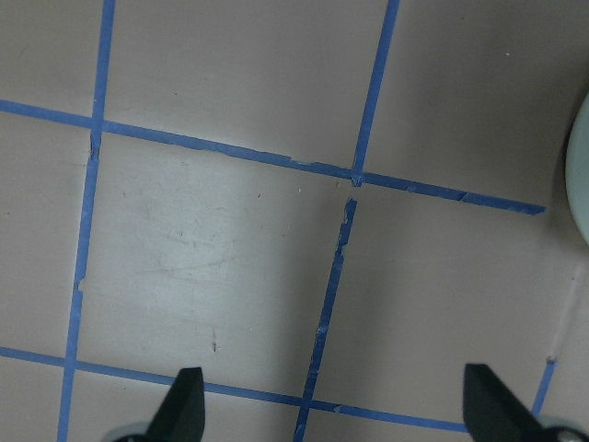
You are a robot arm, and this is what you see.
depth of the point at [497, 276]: 0.415 m
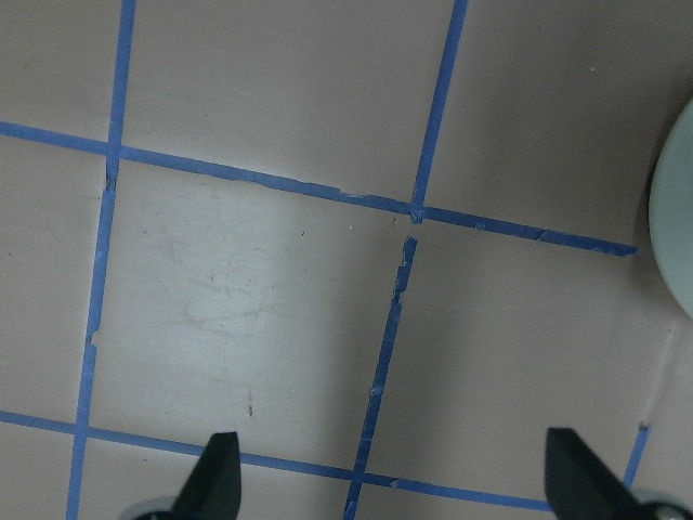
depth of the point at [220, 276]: 0.402 m
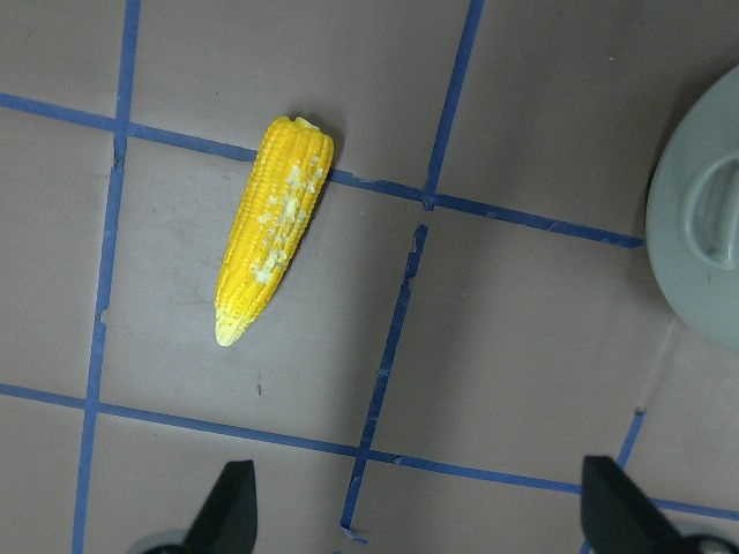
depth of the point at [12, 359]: 0.443 m
